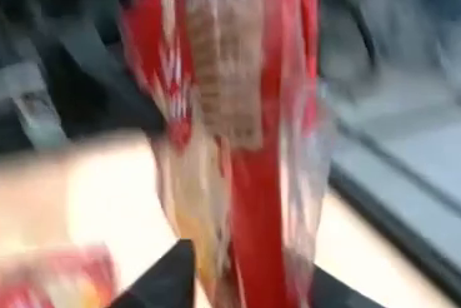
<question>How long is a straight line from the fingertips to the bag near (250, 145)? Measure in centimetres.</question>
<answer>4.1</answer>
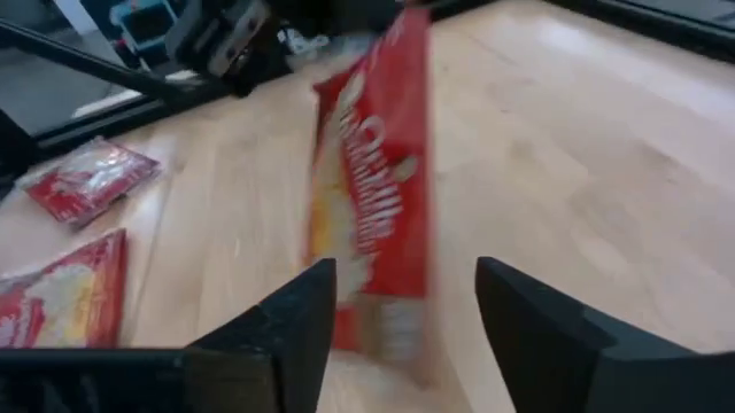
<question>How long is a straight line from the fingertips to the bag near (373, 207)? Measure in centimetres.</question>
<answer>6.3</answer>
